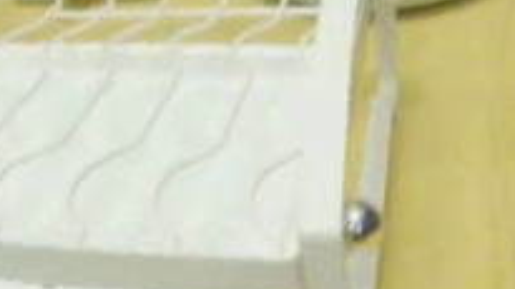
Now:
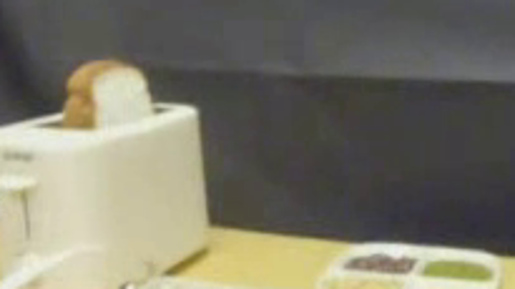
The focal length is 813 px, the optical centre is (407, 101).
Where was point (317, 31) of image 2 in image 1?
out of view
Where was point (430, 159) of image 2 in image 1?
out of view
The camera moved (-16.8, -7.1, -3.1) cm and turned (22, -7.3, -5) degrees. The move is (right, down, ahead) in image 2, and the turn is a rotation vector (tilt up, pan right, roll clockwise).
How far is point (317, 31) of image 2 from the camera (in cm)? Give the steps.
Same point in image 1: out of view, so can't triangulate
Depth ≈ 91.6 cm
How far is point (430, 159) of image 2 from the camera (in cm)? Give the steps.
Same point in image 1: out of view, so can't triangulate
Depth ≈ 90.6 cm
